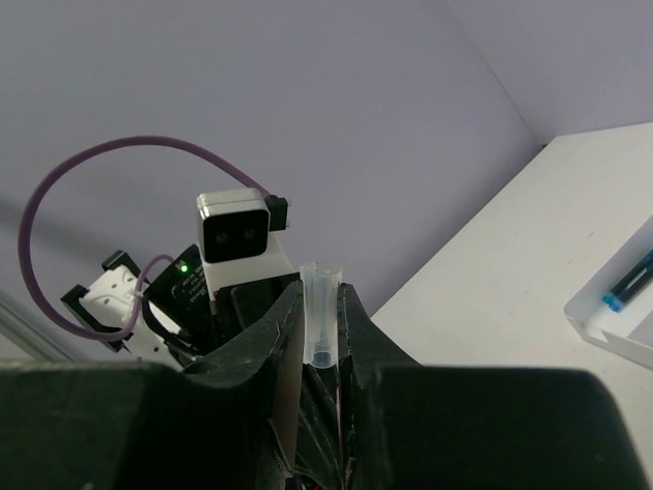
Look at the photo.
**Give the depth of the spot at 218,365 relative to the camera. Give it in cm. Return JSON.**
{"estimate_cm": 7.8}

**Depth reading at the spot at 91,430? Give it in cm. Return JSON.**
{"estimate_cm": 3.2}

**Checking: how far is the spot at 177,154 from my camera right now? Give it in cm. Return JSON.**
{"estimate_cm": 72.4}

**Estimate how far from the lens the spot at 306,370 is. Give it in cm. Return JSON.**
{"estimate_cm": 22.2}

